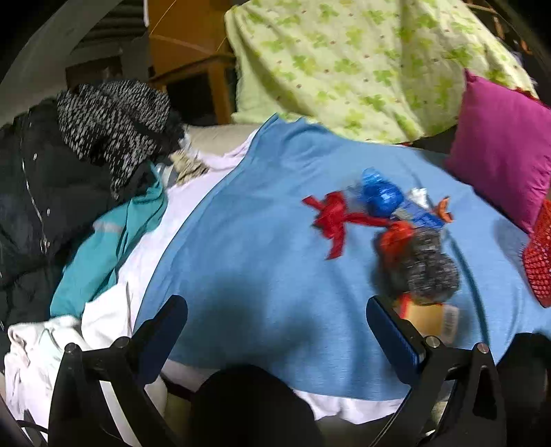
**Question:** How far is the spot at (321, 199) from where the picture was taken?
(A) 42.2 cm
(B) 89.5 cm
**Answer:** A

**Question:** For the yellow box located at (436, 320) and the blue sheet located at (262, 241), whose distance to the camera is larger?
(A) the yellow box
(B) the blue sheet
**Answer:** B

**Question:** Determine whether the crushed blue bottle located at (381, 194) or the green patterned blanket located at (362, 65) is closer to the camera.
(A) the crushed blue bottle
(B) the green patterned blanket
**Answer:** A

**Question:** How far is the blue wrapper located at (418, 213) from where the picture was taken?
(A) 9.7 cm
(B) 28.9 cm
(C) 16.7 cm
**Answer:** B

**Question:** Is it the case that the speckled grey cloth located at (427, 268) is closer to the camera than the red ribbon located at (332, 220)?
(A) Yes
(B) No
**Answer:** A

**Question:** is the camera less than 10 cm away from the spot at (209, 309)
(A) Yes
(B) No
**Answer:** B

